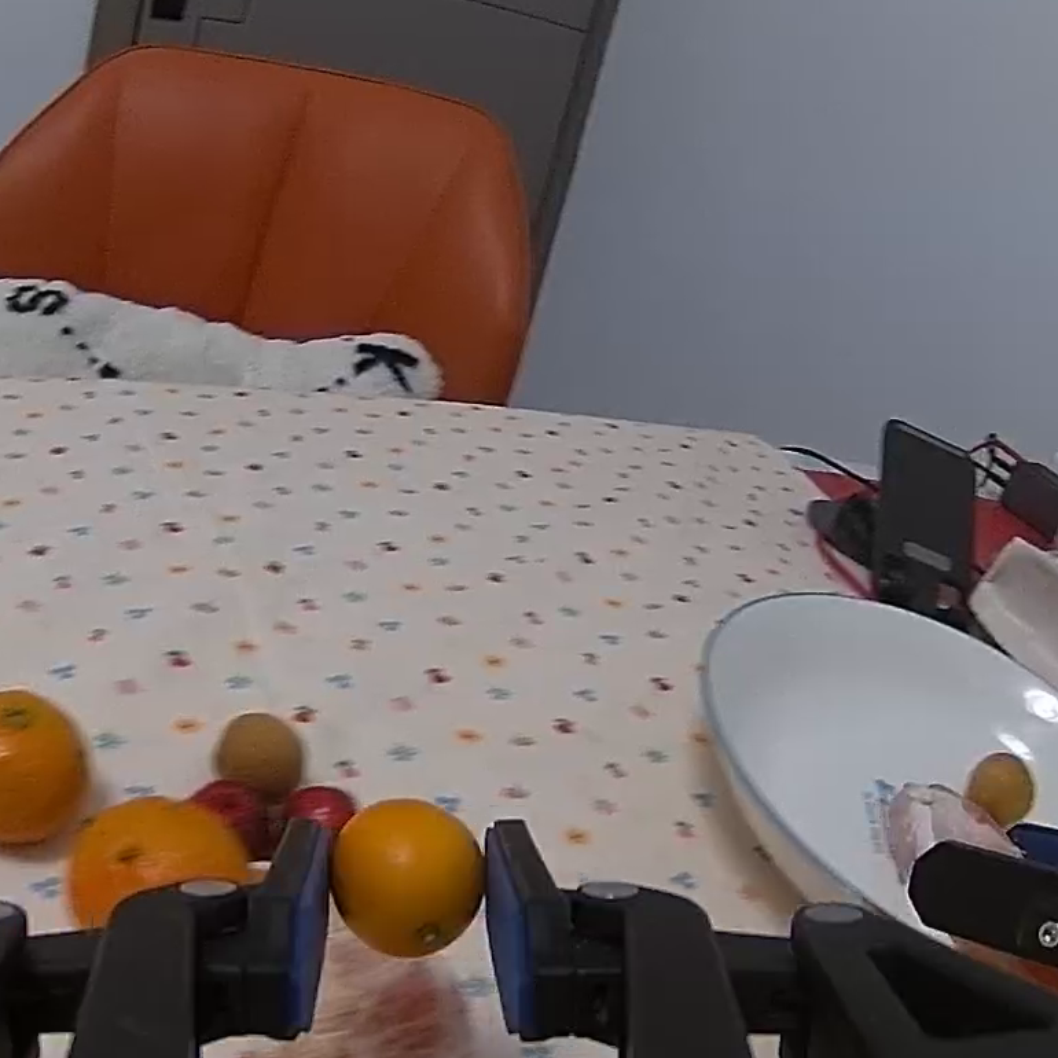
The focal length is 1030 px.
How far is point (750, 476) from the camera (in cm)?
59.9
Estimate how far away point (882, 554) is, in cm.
48.8
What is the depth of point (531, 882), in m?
0.122
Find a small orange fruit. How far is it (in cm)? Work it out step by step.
Pixel: (404, 859)
Edges: (407, 800), (407, 955)
Apparent size = 955 - 800 = 155 px
Physical size: about 2.3 cm
Depth = focal length * physical size / apparent size = 1030 * 2.3 / 155 = 15.3 cm
